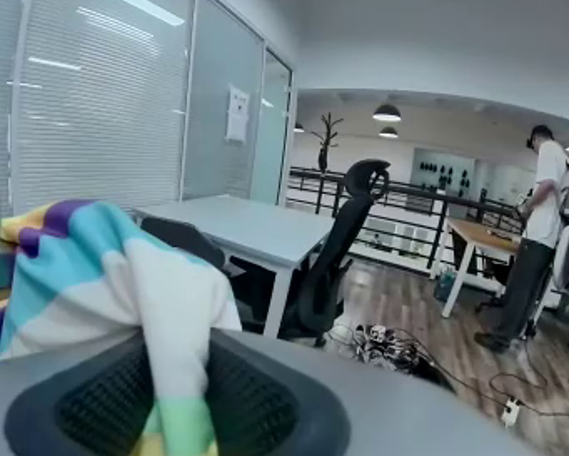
How far off is the surface at (117, 27) from whoever took this picture (feet)? Answer in a sentence.

Seen from the camera, the surface at (117, 27) lies at a depth of 2.8 ft.

How far off is the surface at (414, 157) from whoever took this picture (feet)? Answer in a sentence.

Seen from the camera, the surface at (414, 157) lies at a depth of 18.5 ft.

How far off is the surface at (374, 4) from whoever took this picture (feet)? Answer in a sentence.

Seen from the camera, the surface at (374, 4) lies at a depth of 8.5 ft.

How far off is the surface at (219, 224) from whoever took this picture (feet)? Answer in a sentence.

Seen from the camera, the surface at (219, 224) lies at a depth of 4.1 ft.

How far off is the surface at (292, 328) from whoever took this picture (feet)? Answer in a sentence.

Seen from the camera, the surface at (292, 328) lies at a depth of 3.8 ft.

